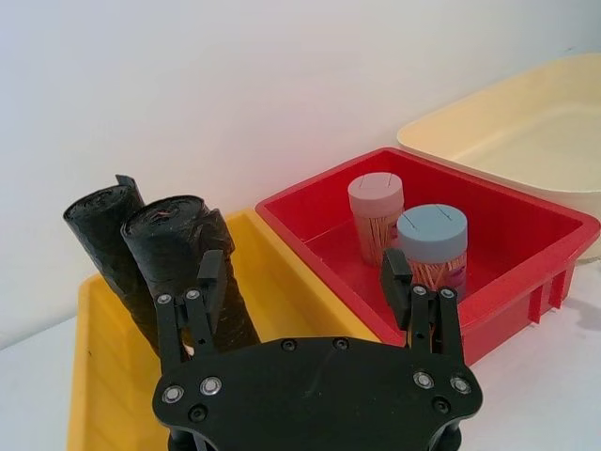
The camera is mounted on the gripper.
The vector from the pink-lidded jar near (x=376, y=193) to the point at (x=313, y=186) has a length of 9.5 cm.
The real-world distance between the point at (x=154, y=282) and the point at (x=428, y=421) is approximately 15.7 cm.
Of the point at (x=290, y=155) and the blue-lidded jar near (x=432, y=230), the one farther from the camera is the point at (x=290, y=155).
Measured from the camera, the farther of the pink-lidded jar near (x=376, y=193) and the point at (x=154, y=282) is the pink-lidded jar near (x=376, y=193).
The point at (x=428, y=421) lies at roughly 9.1 cm from the camera.
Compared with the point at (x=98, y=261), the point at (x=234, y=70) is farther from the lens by 15.5 cm.
